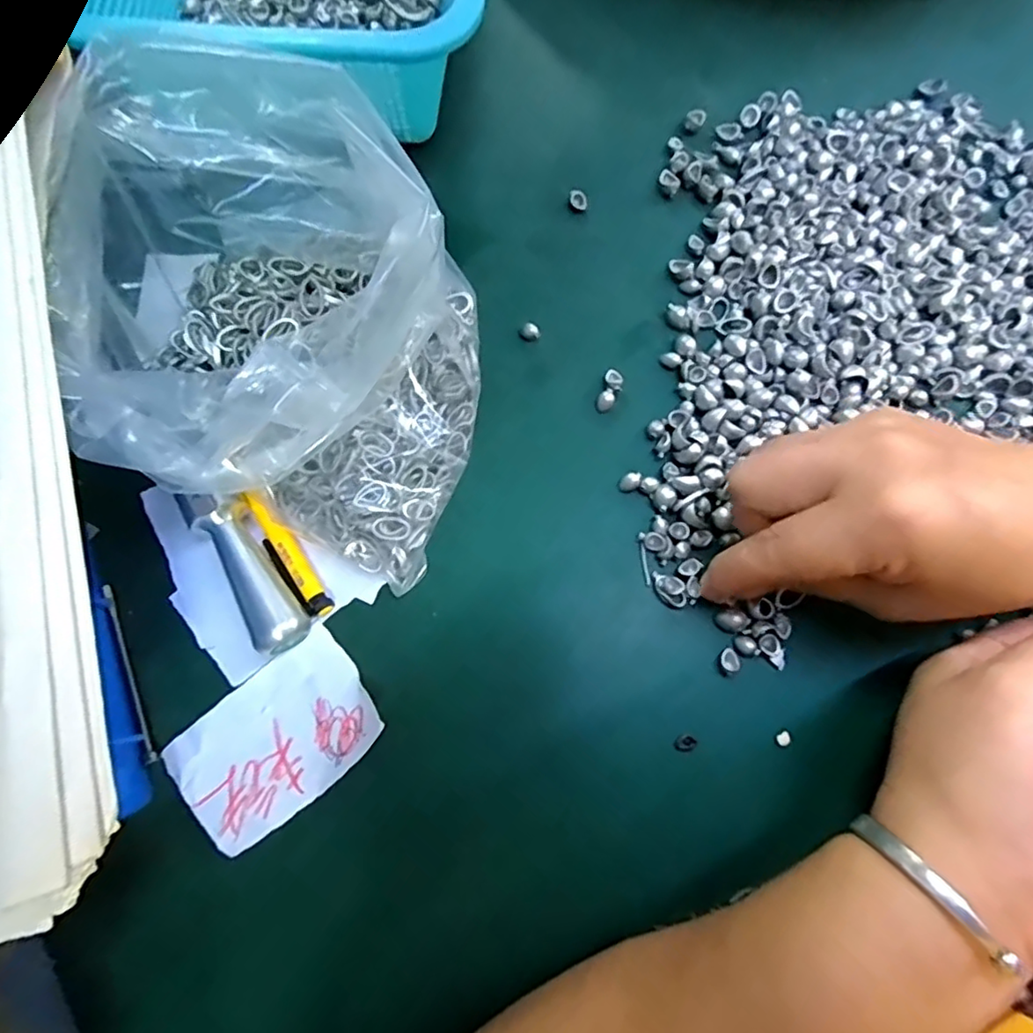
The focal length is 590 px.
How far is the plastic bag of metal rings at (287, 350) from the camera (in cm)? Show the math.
Endpoints: (315, 59), (315, 542)
Physical span ≈ 19.3 cm
Apparent span = 542 − 59 = 483 px
Depth = focal length × physical span / apparent span = 590 × 19.3 / 483 = 23.6 cm
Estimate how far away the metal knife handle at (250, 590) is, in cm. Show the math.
Endpoints: (218, 508), (289, 649)
Physical span ≈ 6.4 cm
Apparent span = √((289 − 218)² + (649 − 508)²) = 158 px
Depth = focal length × physical span / apparent span = 590 × 6.4 / 158 = 23.9 cm
